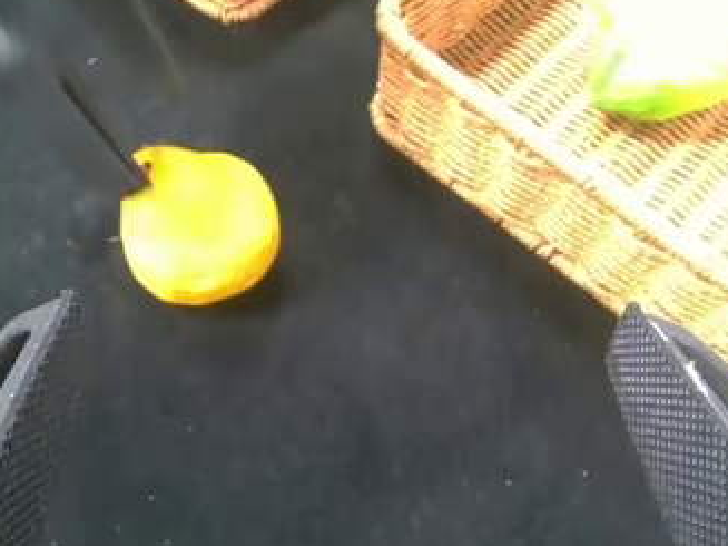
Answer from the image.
Would a 20 centimetres slot accommodate the yellow pear-shaped fruit at (197, 223) widthwise? (yes/no)
Answer: Yes
